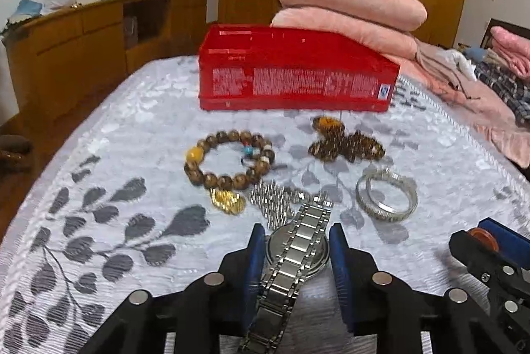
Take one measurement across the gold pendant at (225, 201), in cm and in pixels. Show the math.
Actual span ≈ 2.4 cm
Edges: (210, 198), (245, 205)
Span in the image = √((245 - 210)² + (205 - 198)²) = 36 px
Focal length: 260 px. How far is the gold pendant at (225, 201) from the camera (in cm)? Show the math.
Distance = focal length · actual span / span in the image = 260 · 2.4 / 36 = 17.3 cm
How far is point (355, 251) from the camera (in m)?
0.094
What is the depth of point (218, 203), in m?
0.164
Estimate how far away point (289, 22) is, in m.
0.937
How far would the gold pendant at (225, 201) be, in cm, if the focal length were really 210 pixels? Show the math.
Distance = focal length · actual span / span in the image = 210 · 2.4 / 36 = 14.0 cm
